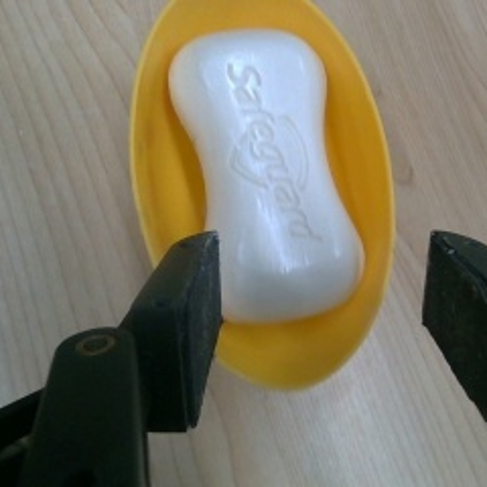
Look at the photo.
In camera coordinates, the soap bar at (246, 78) has a depth of 5.6 in.
The soap bar at (246, 78) has a width of 1.6 in.
The longest side of the soap bar at (246, 78) is approximately 3.8 in.
The yellow oval dish at (285, 356) and the soap bar at (246, 78) are 3.5 in apart.
